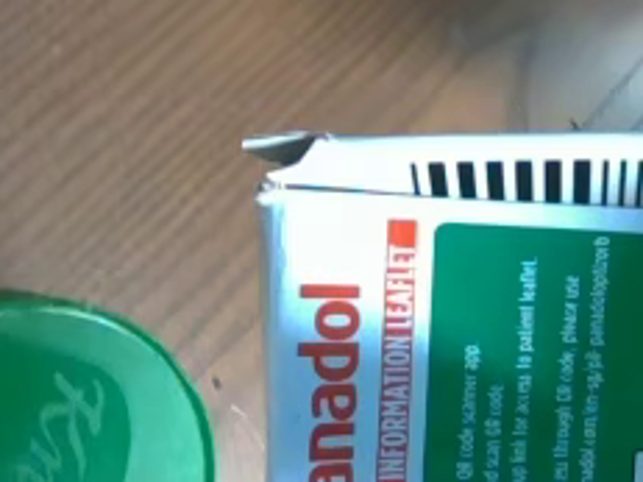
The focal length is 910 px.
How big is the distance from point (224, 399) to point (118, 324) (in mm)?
110

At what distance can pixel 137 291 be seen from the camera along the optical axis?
0.833ft

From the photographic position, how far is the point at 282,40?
28.1cm

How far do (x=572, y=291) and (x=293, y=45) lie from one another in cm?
22.4

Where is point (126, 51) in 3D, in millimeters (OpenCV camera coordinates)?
(-50, -50, 252)

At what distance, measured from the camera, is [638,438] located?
0.230 ft

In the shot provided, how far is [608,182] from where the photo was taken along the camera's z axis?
0.069 meters

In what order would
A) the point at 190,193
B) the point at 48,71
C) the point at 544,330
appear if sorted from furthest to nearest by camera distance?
the point at 190,193 → the point at 48,71 → the point at 544,330

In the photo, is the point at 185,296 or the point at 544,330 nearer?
the point at 544,330

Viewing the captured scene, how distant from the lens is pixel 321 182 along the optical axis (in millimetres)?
74

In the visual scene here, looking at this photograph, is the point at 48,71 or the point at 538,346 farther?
the point at 48,71

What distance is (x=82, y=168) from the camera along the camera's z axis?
0.804 ft

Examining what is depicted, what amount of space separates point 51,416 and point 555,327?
0.354 ft

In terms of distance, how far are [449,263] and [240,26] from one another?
0.214 metres

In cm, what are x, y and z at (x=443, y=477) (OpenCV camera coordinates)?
(1.0, 1.9, 7.3)

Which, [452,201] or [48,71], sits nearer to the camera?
[452,201]

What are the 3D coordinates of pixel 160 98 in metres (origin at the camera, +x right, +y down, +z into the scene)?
(-0.042, -0.039, 0.257)

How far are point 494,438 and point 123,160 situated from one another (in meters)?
0.194

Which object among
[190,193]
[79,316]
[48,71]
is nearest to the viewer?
[79,316]

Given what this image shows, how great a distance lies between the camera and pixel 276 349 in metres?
0.074

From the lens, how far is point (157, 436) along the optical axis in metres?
0.166

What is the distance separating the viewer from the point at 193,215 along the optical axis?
0.264 metres
